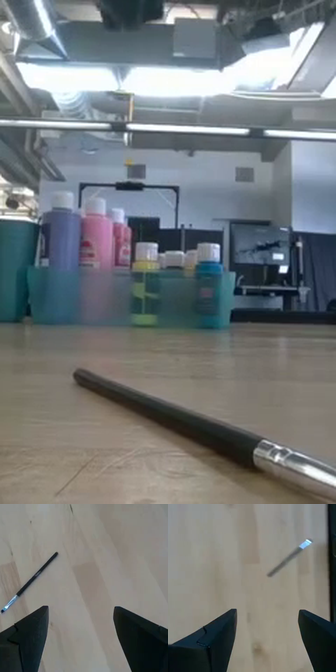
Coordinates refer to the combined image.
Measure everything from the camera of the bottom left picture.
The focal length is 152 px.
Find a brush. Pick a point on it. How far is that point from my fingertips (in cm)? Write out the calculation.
Where the fingertips would meet: pixel (83, 613), depth ≈ 10.9 cm
Brush: pixel (30, 582), depth ≈ 26.2 cm
Ahead = object depth - fingertip depth = 26.2 - 10.9 = 15.3 cm
Right of the fingertips ≈ -7.7 cm
Down from the fingertips ≈ -2.7 cm
Straight-line distance = √(ahead² + right² + down²) = √(15.3² + (-7.7)² + (-2.7)²) = 17.3 cm
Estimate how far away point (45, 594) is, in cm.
26.0
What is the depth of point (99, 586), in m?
0.269
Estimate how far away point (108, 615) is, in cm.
25.6
